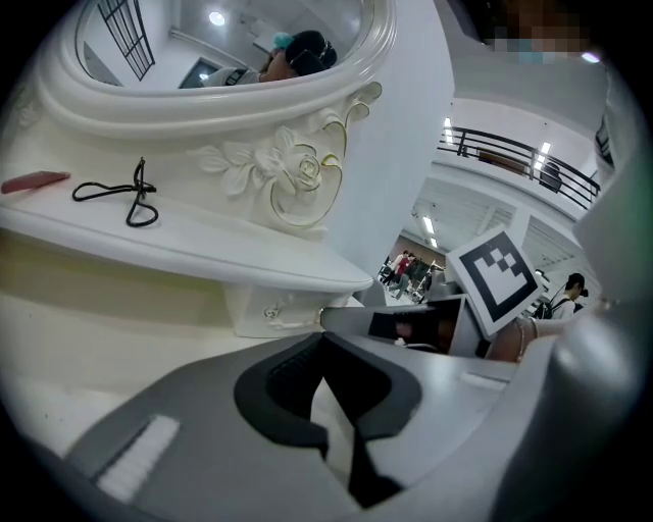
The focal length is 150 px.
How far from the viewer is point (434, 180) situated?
7.455 ft

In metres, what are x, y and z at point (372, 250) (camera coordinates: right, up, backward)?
(0.172, 0.033, -0.539)

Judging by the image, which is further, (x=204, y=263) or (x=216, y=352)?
(x=216, y=352)

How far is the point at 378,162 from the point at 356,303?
36.1 centimetres

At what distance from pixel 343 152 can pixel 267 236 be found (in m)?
0.19

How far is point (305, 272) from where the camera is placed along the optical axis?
129 mm

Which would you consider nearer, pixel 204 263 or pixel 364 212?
pixel 204 263

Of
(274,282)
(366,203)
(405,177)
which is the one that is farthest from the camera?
(405,177)

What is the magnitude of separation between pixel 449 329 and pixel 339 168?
0.843 ft

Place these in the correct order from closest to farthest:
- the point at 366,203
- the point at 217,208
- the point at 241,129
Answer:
the point at 241,129, the point at 217,208, the point at 366,203

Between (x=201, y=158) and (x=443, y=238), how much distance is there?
5073 mm

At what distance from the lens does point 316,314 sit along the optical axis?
0.582ft

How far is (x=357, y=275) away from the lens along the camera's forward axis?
0.21 metres

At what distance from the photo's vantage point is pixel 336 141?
0.21 metres

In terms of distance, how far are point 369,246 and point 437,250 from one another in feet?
15.10

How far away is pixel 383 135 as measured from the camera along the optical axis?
0.31 m

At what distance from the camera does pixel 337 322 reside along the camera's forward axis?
0.14 meters

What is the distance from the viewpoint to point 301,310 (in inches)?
6.26

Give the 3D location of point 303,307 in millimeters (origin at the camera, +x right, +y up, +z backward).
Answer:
(-23, -51, -158)

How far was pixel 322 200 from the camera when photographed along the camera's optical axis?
250 mm

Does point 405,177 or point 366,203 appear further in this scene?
point 405,177

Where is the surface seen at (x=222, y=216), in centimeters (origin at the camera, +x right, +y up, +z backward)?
(-12.3, 5.2, -16.3)

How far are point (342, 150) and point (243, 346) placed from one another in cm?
30.4
